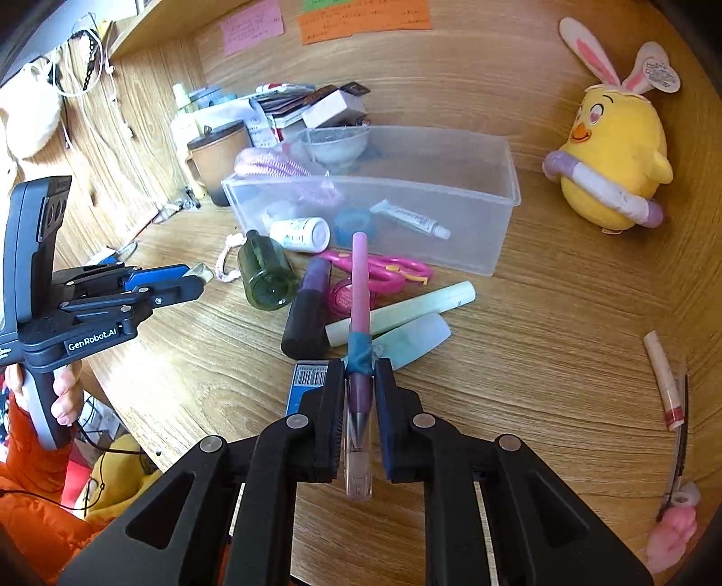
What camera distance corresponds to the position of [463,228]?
0.184 meters

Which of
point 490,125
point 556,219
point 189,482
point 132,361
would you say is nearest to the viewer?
point 189,482

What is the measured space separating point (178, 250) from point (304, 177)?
22.9 centimetres

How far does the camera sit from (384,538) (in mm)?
102

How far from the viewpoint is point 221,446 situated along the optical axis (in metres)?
0.065

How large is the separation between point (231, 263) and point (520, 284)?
10.81 inches

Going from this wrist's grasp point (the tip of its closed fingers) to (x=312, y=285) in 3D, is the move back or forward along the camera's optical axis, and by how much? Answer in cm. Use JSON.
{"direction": "forward", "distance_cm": 6.9}

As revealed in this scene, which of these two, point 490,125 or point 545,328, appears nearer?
point 545,328

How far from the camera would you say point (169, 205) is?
429mm

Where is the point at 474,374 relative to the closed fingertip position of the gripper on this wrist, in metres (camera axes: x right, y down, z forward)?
(0.073, 0.010, 0.029)

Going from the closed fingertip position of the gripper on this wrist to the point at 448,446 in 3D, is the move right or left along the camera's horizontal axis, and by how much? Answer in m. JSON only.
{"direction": "right", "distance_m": 0.024}

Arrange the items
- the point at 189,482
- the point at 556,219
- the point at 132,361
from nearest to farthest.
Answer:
the point at 189,482, the point at 132,361, the point at 556,219

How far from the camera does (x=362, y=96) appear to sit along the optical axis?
358 millimetres

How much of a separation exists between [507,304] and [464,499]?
0.172m

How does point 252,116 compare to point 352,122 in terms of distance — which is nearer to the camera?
point 252,116

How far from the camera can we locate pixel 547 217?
0.252 m

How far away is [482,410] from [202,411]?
0.600 feet

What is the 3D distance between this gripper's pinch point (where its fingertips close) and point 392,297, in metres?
0.090

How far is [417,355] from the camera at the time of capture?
0.540ft

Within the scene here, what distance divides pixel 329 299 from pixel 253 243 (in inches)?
3.23

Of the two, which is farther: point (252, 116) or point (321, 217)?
point (252, 116)

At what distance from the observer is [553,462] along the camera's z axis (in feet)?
0.356

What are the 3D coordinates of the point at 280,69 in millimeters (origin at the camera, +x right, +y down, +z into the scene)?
(-132, -408, 356)

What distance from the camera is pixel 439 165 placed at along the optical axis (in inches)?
11.63

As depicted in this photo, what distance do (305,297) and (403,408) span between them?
0.120 meters

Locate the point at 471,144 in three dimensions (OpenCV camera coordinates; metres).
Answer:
(0.129, -0.174, 0.257)

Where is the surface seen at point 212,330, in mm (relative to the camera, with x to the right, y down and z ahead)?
(-121, 26, 213)
